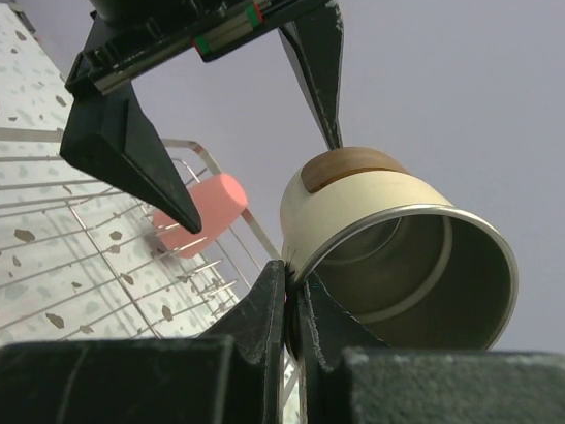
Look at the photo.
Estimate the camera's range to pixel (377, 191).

Depth: 134 millimetres.

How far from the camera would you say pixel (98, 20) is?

It's 199 millimetres away.

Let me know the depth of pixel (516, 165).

I'd say 508 millimetres.

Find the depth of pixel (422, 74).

It's about 513 millimetres away.

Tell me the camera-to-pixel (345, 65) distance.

That's 535 millimetres.

